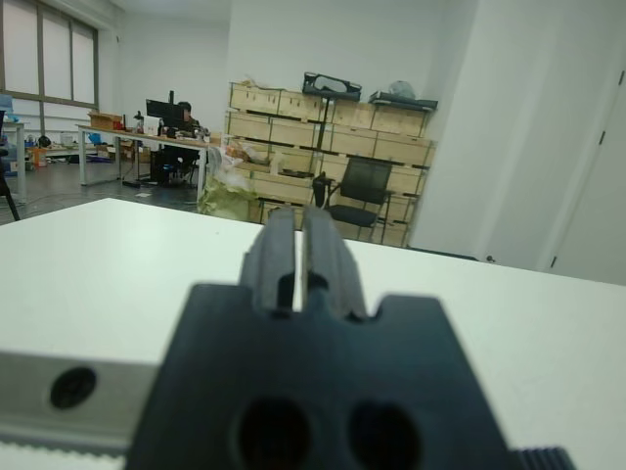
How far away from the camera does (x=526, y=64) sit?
1.94 m

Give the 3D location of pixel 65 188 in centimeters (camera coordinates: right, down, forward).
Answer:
(-228.2, -47.5, 284.0)

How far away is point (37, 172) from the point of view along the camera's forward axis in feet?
10.80

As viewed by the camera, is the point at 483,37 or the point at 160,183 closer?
the point at 483,37

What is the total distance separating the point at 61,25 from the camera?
370.5 centimetres

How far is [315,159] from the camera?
7.945 ft

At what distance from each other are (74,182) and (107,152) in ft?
2.76

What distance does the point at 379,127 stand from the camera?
2.50 meters

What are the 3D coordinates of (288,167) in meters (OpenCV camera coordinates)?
(-0.066, -0.599, 2.517)

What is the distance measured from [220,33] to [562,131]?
11.790ft

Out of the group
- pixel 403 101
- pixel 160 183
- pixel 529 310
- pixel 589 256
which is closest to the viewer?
pixel 529 310

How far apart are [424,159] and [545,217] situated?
3.170 feet

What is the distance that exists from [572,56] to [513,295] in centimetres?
242.3

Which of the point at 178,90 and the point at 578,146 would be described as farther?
the point at 178,90

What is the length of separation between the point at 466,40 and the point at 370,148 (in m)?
0.95

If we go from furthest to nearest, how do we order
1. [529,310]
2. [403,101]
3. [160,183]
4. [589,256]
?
[160,183] > [403,101] > [589,256] > [529,310]

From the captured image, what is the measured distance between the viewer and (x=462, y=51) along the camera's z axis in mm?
2061

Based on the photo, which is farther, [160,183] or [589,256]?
[160,183]

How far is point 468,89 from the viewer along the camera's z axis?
2.07 m

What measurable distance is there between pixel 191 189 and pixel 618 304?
343.9 cm

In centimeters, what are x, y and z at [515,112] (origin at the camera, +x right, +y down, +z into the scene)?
(156.1, -88.1, 202.5)

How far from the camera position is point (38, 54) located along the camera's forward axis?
353.5 cm

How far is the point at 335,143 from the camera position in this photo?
2.45m
